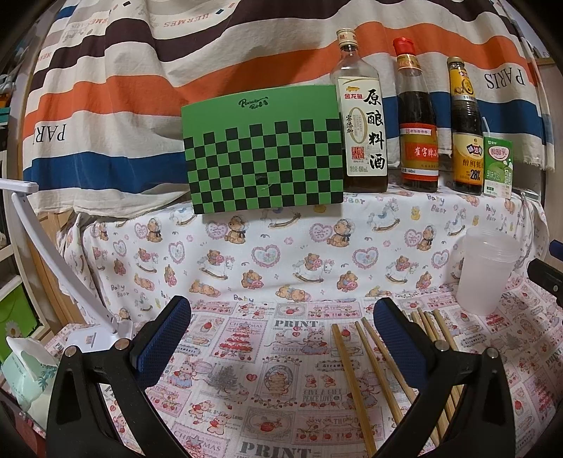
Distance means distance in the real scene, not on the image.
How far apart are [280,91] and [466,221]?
1.047 ft

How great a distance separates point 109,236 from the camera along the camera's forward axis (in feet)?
0.963

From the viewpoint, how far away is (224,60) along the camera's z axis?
8.92 inches

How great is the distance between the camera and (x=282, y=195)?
23.1cm

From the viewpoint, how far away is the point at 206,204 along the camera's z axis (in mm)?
240

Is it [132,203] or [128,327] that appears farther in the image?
[132,203]

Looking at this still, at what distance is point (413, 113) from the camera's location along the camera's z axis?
0.764ft

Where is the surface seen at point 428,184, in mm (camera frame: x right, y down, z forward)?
(218, -75, 259)

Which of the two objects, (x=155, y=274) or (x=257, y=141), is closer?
(x=257, y=141)

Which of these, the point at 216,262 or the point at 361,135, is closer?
the point at 361,135

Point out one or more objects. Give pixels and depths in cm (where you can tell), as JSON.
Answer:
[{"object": "green checkered box", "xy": [264, 151], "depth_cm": 21.4}, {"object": "tissue pack", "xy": [25, 373]}, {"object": "cup", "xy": [487, 269]}]

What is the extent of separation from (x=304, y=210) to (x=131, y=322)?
292 millimetres

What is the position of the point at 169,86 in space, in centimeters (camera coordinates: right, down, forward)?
(-17.0, -22.7, 24.2)

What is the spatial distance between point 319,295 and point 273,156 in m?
0.198

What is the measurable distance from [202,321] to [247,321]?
0.214ft

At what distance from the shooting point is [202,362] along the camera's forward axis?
198 millimetres

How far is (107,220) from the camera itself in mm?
290

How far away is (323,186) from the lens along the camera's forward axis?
0.225m
